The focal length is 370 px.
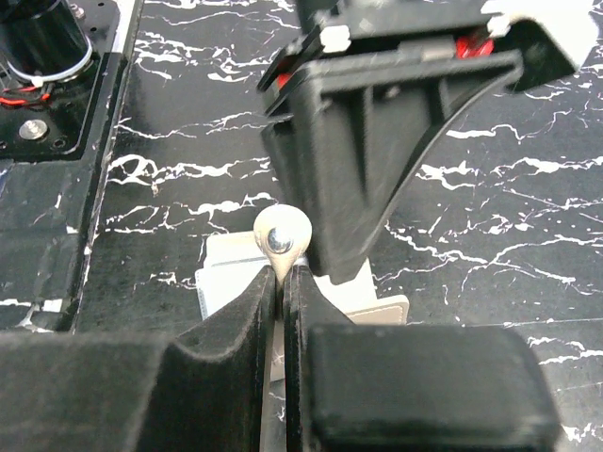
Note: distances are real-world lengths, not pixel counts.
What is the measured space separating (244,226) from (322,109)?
141mm

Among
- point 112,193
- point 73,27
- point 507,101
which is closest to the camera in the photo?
point 112,193

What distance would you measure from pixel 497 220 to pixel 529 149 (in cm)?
8.5

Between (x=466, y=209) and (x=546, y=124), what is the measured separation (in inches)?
5.12

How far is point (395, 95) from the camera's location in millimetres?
148

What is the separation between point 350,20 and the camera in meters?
0.127

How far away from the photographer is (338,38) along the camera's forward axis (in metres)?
0.125

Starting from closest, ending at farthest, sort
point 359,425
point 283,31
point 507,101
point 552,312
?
point 359,425 < point 552,312 < point 507,101 < point 283,31

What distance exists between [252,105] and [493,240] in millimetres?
217

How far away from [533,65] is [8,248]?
0.333 meters

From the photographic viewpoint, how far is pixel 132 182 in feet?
0.888

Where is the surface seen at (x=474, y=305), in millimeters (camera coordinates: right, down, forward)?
(112, 49, 239)

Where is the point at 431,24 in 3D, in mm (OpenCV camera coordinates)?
(49, -78, 139)

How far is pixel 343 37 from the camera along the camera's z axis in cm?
12.5

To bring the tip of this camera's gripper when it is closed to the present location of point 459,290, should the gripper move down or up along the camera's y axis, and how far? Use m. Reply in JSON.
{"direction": "down", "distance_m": 0.023}

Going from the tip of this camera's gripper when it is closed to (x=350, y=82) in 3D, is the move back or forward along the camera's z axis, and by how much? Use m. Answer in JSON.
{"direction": "back", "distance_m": 0.019}

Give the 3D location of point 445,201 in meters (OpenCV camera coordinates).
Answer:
(0.107, -0.021, 0.277)

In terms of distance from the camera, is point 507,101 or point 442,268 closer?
point 442,268

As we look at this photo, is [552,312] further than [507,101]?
No

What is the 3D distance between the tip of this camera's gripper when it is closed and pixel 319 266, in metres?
0.017

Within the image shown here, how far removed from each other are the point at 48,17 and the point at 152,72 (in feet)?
0.265

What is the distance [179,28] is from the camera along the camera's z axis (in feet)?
1.177

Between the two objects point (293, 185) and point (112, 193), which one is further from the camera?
point (112, 193)

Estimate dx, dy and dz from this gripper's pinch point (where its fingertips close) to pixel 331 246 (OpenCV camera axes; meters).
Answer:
(0.020, -0.010, 0.002)

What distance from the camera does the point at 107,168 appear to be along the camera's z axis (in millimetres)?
276

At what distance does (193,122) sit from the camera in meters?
0.301

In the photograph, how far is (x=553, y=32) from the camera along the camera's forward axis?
0.570ft
